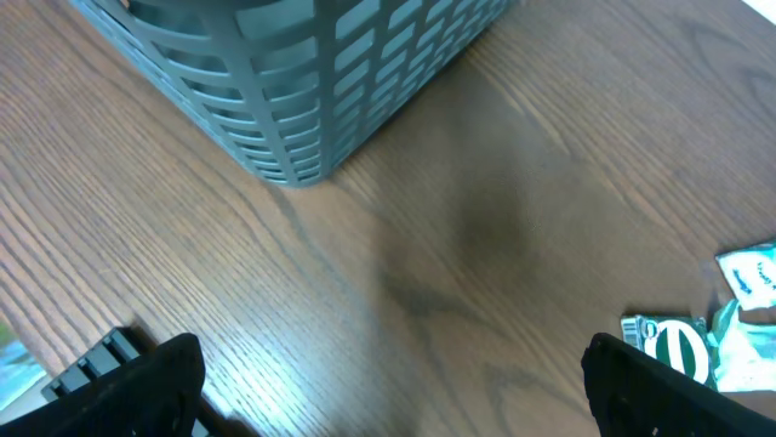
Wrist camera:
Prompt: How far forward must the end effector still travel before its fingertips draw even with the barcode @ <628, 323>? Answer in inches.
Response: 7.6 inches.

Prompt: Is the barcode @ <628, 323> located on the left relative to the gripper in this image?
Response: No.

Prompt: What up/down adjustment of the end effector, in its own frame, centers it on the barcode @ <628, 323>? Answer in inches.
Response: 6.2 inches down.

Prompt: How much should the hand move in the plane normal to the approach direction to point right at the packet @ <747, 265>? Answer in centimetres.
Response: 32.6 centimetres right, 12.2 centimetres down.

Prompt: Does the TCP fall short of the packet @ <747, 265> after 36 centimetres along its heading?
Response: No.

